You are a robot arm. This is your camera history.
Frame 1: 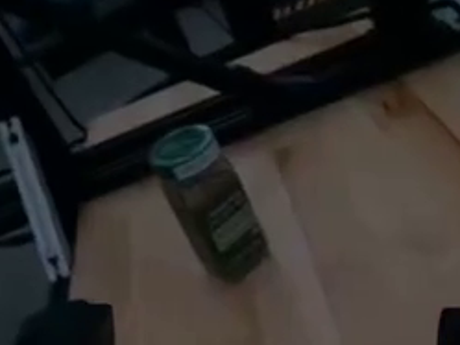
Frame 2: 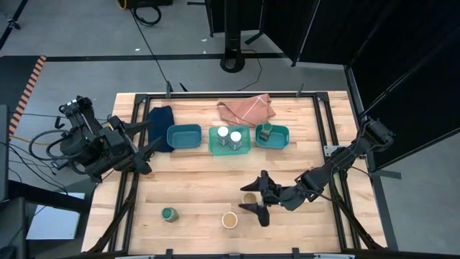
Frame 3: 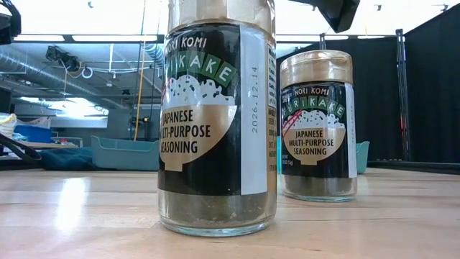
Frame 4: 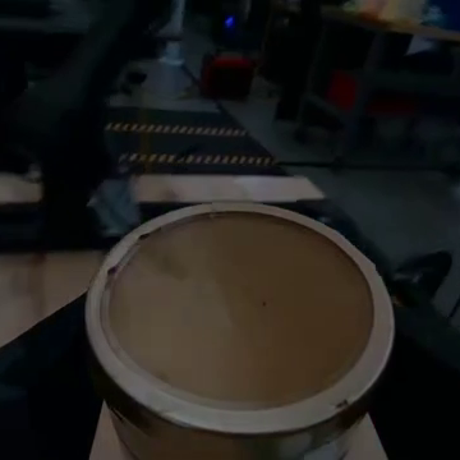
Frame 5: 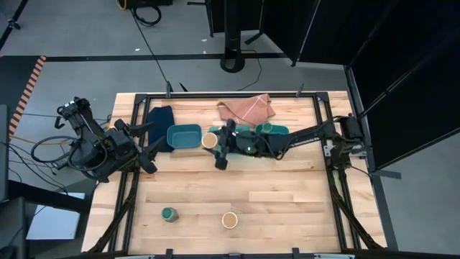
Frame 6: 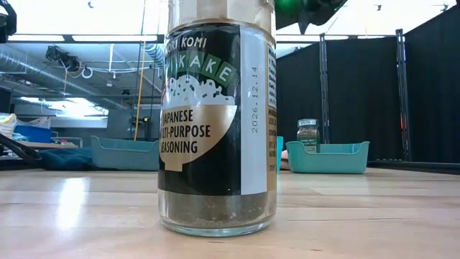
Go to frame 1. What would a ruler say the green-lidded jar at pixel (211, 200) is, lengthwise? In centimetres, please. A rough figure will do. 11 centimeters
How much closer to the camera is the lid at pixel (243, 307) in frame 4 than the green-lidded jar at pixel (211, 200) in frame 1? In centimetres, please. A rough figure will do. 30 centimeters
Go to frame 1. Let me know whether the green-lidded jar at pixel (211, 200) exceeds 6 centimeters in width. no
